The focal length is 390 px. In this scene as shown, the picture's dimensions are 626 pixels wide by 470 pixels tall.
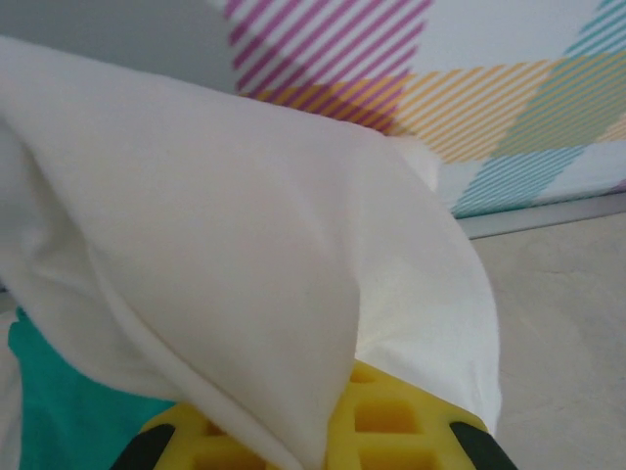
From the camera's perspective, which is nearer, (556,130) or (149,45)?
(149,45)

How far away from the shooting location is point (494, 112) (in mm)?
236

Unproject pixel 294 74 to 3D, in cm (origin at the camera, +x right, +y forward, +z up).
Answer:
(-0.6, 18.0, 7.6)

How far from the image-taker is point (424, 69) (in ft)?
0.632

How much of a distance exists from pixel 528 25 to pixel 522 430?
265 mm

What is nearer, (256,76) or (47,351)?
(256,76)

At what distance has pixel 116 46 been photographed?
5.90 inches

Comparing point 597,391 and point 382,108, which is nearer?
point 382,108

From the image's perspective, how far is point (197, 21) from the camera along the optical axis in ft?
0.484

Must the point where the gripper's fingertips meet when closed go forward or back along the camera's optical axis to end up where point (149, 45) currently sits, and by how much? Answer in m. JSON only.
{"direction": "forward", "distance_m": 0.059}

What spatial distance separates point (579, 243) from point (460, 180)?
14.1 centimetres

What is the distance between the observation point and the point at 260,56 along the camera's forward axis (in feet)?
0.549

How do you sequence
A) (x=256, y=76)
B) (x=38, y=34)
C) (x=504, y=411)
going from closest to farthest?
1. (x=38, y=34)
2. (x=256, y=76)
3. (x=504, y=411)

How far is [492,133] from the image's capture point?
0.256 metres

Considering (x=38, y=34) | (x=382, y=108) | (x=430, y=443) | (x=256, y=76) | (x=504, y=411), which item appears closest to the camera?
(x=430, y=443)

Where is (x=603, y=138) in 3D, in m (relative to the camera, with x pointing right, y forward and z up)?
(0.228, 0.292, 0.075)

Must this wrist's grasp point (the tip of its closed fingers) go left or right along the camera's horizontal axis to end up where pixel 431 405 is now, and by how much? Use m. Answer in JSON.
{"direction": "right", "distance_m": 0.022}

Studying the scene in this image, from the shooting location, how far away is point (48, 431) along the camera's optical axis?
0.763ft

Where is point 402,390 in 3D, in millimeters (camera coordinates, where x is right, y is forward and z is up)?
(18, 74, -30)

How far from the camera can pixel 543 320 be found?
31.3 cm

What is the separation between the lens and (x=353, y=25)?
163 millimetres

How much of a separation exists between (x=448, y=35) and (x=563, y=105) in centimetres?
11.9

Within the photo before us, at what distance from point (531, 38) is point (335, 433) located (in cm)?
21.1

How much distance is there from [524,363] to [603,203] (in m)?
0.201

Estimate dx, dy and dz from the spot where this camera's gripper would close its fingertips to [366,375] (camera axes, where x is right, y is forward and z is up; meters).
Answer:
(0.012, -0.011, 0.006)

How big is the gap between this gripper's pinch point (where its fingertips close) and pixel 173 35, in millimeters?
139

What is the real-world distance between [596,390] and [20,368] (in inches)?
16.34
